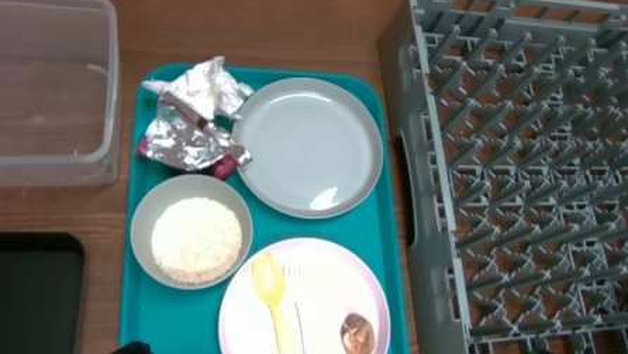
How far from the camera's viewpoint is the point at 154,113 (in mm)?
554

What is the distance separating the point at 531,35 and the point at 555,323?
1.409 ft

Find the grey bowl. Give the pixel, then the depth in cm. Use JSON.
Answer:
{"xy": [190, 233], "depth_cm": 50.7}

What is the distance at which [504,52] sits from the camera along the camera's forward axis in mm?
648

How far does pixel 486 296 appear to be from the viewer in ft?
1.80

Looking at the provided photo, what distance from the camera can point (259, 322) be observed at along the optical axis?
489mm

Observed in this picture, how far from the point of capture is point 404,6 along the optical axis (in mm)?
584

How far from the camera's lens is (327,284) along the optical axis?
0.52 m

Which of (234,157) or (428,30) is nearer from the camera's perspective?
(234,157)

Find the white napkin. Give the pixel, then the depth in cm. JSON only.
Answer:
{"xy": [204, 89], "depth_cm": 54.5}

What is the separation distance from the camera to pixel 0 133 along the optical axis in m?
0.52

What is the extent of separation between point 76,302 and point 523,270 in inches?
20.22

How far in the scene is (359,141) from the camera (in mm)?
595

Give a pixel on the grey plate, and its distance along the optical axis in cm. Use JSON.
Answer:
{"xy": [307, 148], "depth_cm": 57.8}

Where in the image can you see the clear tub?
(2,90)

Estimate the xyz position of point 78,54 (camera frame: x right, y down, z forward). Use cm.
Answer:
(-27.6, -14.3, 56.0)

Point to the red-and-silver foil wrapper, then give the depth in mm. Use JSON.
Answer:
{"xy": [185, 143], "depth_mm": 519}

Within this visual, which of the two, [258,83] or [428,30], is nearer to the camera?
[258,83]

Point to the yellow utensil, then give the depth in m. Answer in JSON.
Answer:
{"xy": [279, 333], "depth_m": 0.487}

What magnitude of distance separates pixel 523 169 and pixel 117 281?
52.4 cm

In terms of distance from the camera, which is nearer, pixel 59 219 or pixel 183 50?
pixel 59 219

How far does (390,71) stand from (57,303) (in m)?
0.48

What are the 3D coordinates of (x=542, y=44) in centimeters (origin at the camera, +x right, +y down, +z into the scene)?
(34.9, -20.1, 68.8)
